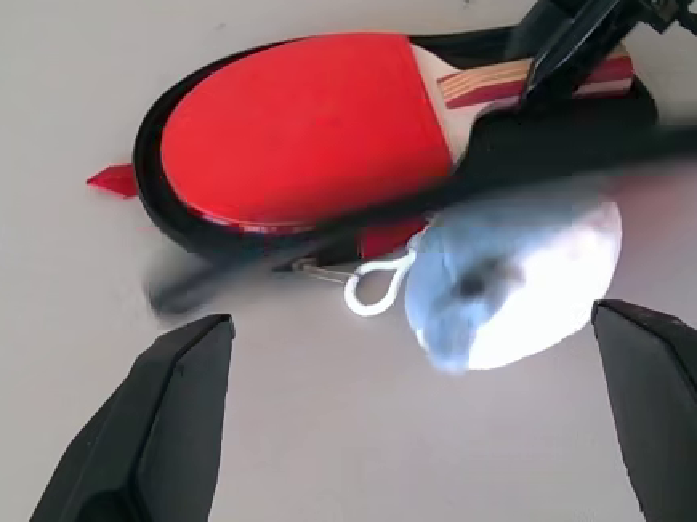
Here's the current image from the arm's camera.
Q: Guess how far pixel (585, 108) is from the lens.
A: Roughly 32.9 centimetres.
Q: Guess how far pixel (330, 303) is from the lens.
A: Roughly 28.4 centimetres.
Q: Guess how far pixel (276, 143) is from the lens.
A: Roughly 31.0 centimetres.
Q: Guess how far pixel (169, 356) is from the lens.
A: Roughly 10.1 centimetres.
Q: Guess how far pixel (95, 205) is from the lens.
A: Roughly 32.7 centimetres.
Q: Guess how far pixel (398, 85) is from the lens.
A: Roughly 32.9 centimetres.
